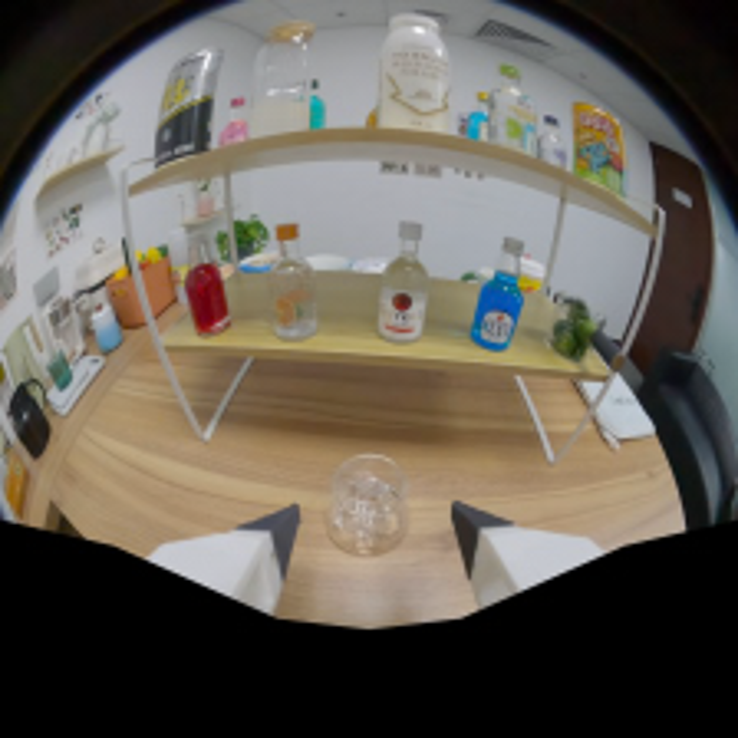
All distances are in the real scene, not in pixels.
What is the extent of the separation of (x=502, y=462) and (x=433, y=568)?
0.549 ft

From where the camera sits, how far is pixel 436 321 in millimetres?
279

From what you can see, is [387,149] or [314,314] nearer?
[387,149]

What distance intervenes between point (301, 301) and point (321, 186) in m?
1.875

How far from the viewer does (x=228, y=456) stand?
0.325 metres

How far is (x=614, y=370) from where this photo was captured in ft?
0.574

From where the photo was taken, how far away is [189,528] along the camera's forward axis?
0.238 metres

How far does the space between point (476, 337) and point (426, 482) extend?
0.576ft

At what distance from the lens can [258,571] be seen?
0.241ft

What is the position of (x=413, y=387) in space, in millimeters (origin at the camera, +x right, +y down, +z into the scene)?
(69, 25, 444)

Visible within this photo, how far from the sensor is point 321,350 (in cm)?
23.2

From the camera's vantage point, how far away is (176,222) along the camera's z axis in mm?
1001

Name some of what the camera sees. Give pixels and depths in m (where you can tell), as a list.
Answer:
- orange label [291,291]: 0.212 m
- white-framed two-tier wooden rack [545,420]: 0.391 m
- plant [574,327]: 0.217 m
- dark carton [186,107]
- red-and-white label [403,291]: 0.212 m
- wooden table [248,462]: 0.320 m

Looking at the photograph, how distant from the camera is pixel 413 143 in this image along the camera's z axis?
0.130 metres

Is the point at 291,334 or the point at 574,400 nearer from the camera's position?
the point at 291,334

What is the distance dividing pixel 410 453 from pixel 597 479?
0.293 metres

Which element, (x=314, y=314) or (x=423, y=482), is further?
(x=423, y=482)

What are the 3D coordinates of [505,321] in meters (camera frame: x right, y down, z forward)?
(0.114, -0.042, 0.220)
